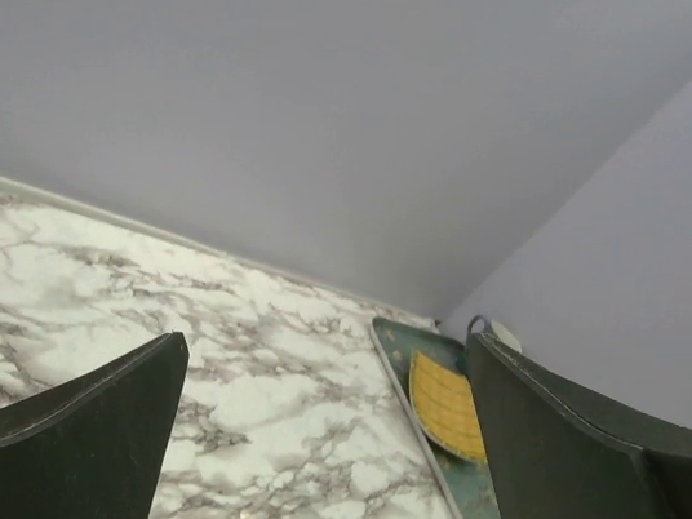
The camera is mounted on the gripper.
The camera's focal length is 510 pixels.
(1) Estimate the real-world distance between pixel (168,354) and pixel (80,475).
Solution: Approx. 4.6 centimeters
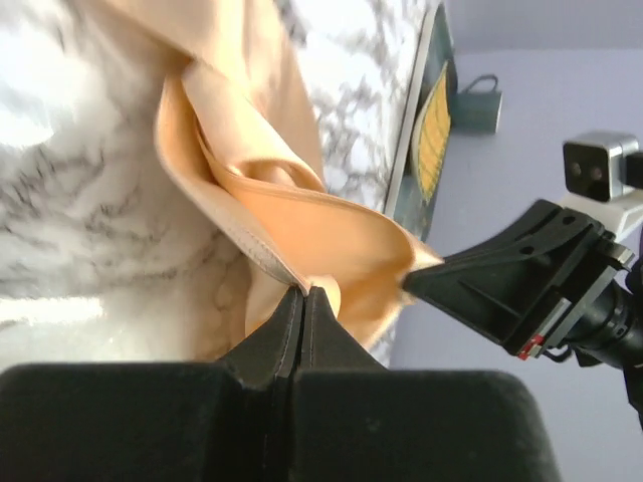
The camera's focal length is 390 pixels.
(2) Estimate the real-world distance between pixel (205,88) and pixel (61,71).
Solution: Approx. 6.5 centimeters
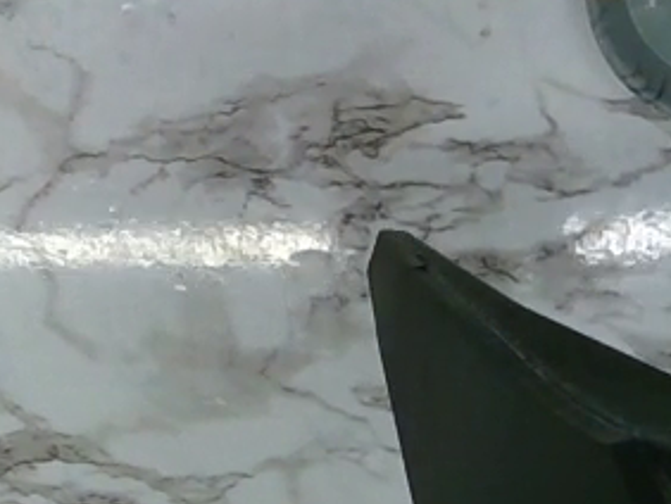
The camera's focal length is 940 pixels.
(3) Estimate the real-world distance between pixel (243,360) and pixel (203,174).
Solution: Approx. 6.6 centimeters
